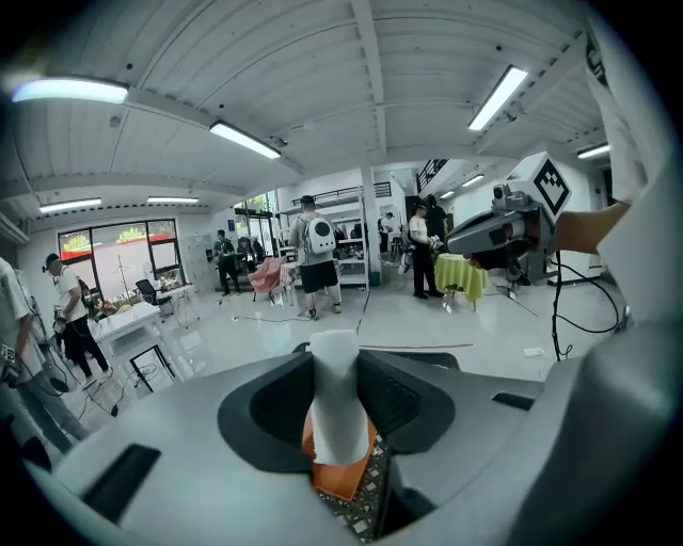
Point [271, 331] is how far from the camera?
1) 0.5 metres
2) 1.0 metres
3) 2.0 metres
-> 3
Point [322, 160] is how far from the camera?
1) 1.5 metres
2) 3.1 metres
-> 2
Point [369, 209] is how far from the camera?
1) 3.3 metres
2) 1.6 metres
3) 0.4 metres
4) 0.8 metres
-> 1
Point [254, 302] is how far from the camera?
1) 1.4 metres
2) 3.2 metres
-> 2
